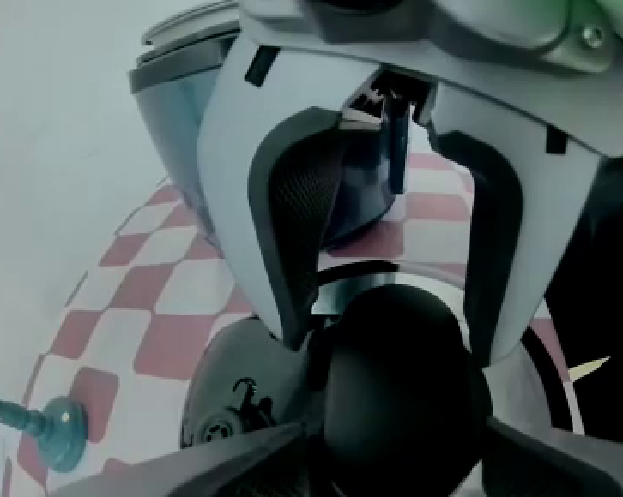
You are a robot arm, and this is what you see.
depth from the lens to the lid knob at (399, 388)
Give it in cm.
7.8

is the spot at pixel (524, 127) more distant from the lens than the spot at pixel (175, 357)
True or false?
False.

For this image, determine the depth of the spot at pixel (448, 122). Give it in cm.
6.9

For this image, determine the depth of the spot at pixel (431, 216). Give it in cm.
29.1

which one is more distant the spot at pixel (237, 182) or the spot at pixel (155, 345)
spot at pixel (155, 345)

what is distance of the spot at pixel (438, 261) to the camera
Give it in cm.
23.7

